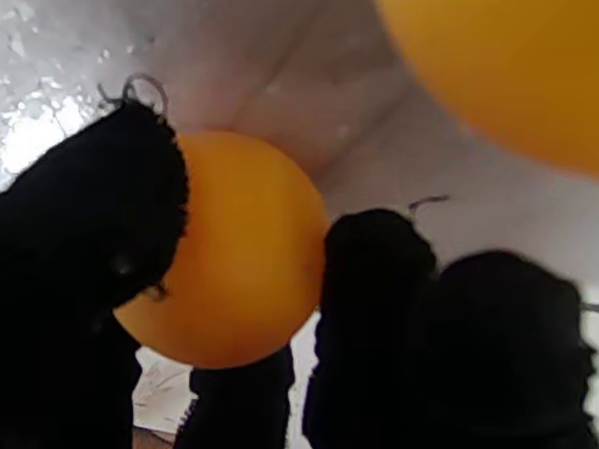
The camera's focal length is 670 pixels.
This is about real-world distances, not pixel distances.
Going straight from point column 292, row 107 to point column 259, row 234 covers 2 cm.
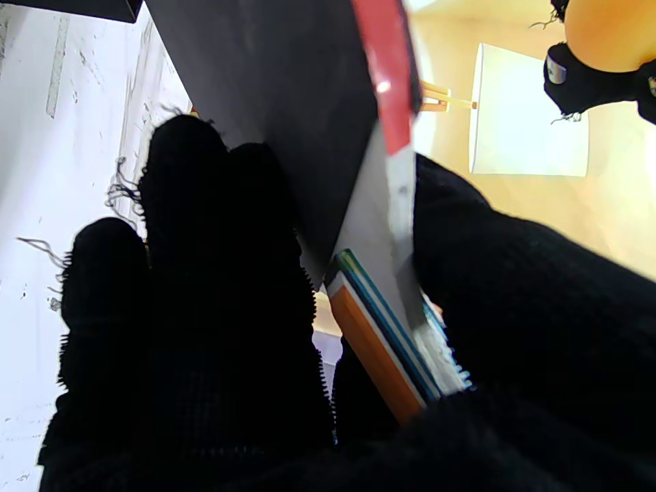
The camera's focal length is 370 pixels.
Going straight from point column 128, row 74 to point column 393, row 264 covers 33 cm.
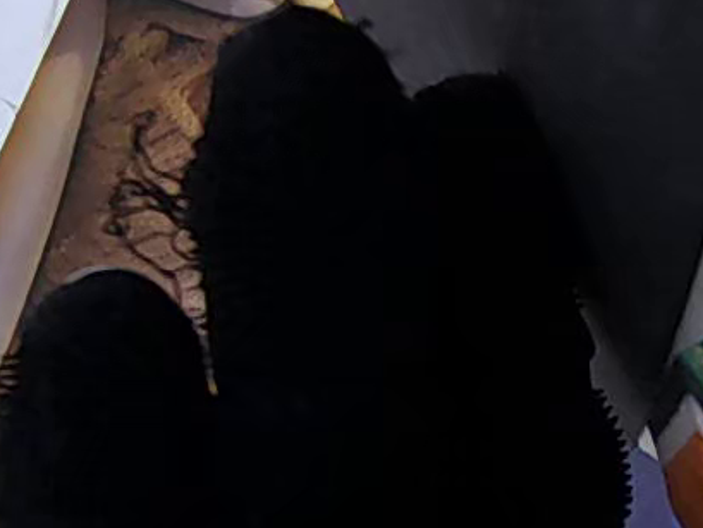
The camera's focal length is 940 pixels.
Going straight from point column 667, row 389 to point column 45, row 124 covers 46 cm.
